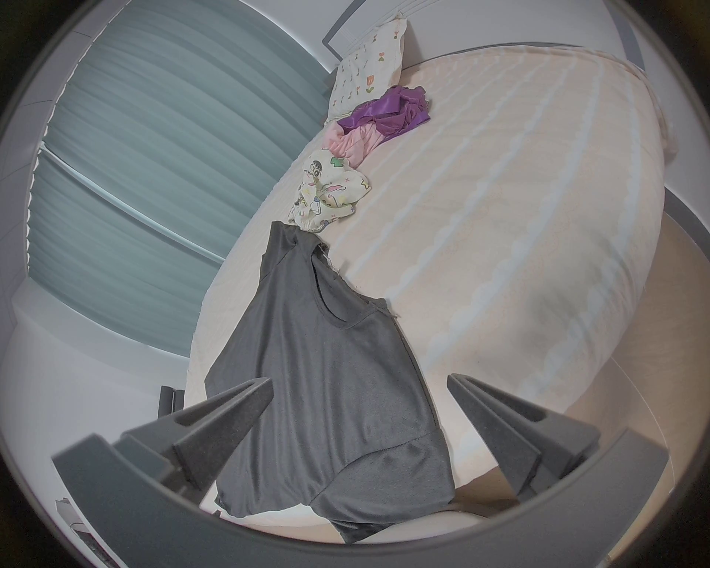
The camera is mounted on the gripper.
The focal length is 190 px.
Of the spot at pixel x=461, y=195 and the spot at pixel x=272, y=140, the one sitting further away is the spot at pixel x=272, y=140.
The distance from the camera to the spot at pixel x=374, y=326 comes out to 19.7 centimeters.
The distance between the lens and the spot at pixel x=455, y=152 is 22.8 centimeters.
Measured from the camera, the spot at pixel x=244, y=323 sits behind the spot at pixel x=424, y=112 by 13.2 centimeters.
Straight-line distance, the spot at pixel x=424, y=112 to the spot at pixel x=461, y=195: 27.6 centimeters.
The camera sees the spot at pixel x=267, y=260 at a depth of 44.2 centimeters.
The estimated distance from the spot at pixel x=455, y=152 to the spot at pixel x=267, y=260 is 44.2 centimeters.
